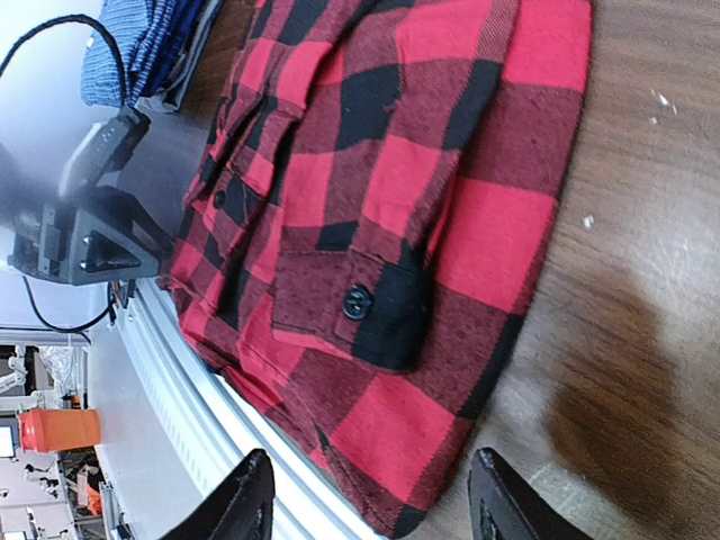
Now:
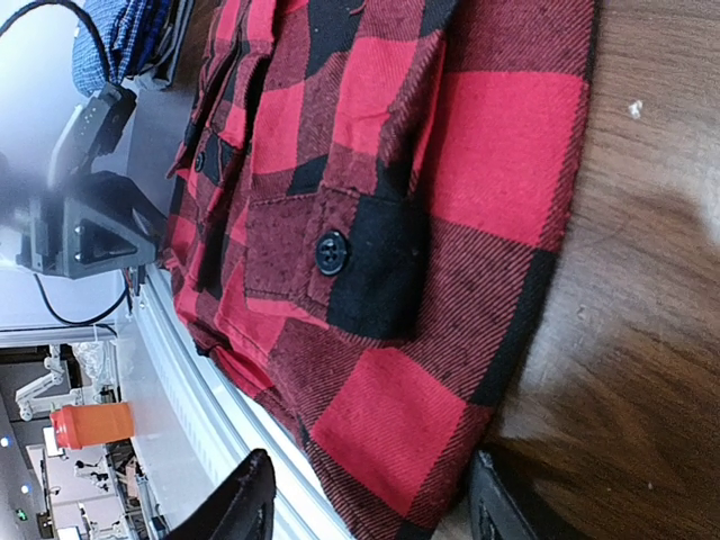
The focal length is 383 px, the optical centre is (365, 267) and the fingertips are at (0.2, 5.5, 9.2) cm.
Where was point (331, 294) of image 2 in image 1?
[356, 334]
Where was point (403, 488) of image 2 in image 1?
[405, 479]
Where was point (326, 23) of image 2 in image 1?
[358, 107]
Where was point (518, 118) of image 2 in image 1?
[505, 222]
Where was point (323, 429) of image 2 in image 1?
[340, 436]
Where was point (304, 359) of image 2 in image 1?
[323, 382]
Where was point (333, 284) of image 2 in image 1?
[358, 327]
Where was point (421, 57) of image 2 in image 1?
[443, 169]
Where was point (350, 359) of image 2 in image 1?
[363, 383]
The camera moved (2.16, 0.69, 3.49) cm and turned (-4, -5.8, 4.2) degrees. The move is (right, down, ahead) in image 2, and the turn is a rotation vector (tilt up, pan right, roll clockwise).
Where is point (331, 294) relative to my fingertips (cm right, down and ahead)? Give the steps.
Match in image 1: (356, 334)
Lens distortion: small
With the camera's turn undone = (356, 334) rotated by (4, 5.8, -4.2) degrees = (399, 306)
Disparity in x = 399 - 331 = 68 px
Pixels from centre = 399 - 365 = 34 px
Depth = (focal length * move right - pixels from centre * move ahead) / disparity = (383 * 2.16 - 34 * 3.49) / 68 = (827.28 - 118.66) / 68 = 708.62 / 68 = 10.4 cm
Right of the camera = (x - centre x) * depth / focal length = (331 - 365) * 10.4 / 383 = -0.9 cm
Down from the camera = (y - centre y) * depth / focal length = (294 - 267) * 10.4 / 383 = 0.7 cm
Offset = (right, down, depth) - fingertips = (-0.9, 0.7, 10.4) - (0.2, 5.5, 9.2) = (-1.1, -4.8, 1.2) cm
Is that point where the fingertips would close? no
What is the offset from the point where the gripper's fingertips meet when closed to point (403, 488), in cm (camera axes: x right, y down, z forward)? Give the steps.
Match in image 1: (405, 479)
Lens distortion: large, but it has little effect on this depth
With the camera's turn undone = (405, 479) rotated by (4, 5.8, -4.2) degrees = (457, 444)
Disparity in x = 457 - 403 = 54 px
Pixels from centre = 457 - 365 = 92 px
Depth = (focal length * move right - pixels from centre * move ahead) / disparity = (383 * 2.16 - 92 * 3.49) / 54 = (827.28 - 321.08) / 54 = 506.2 / 54 = 9.4 cm
Right of the camera ~ 1.1 cm
Down from the camera ~ 6.1 cm
Offset = (right, down, depth) - fingertips = (1.1, 6.1, 9.4) - (0.2, 5.5, 9.2) = (0.9, 0.6, 0.2) cm
Is that point where the fingertips would close? yes
